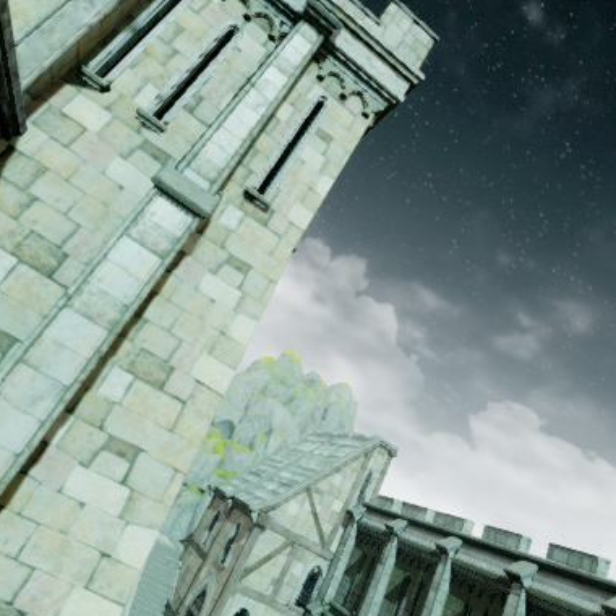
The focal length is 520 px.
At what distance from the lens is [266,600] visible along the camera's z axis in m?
25.3

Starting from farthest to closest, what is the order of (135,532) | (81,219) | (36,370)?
1. (81,219)
2. (135,532)
3. (36,370)

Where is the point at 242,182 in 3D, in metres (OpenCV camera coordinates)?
(-1.03, -2.04, 8.19)

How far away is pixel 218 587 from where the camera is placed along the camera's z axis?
25490 millimetres

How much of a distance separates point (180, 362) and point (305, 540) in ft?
71.4

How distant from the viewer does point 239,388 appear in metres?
46.4

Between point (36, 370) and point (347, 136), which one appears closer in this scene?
point (36, 370)

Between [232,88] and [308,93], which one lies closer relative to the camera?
[232,88]

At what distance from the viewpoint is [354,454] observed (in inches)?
1098

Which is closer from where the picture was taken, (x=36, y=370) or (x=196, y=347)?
(x=36, y=370)

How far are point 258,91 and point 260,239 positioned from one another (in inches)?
95.5

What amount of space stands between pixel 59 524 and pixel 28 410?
1375 millimetres

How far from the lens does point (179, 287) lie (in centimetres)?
745

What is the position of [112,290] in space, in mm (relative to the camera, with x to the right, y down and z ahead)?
(-2381, -257, 6589)

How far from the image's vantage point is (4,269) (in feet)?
21.6

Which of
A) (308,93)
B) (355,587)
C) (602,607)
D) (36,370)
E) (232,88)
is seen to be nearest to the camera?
(36,370)

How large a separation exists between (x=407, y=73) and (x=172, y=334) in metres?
6.57

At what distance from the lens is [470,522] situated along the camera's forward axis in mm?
26146

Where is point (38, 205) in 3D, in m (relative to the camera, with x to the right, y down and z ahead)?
(-3.48, -1.38, 6.90)

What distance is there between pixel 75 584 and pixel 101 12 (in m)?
7.22

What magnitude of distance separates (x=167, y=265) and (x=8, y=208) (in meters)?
2.07

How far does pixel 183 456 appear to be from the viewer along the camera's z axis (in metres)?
7.02

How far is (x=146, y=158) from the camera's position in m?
7.66
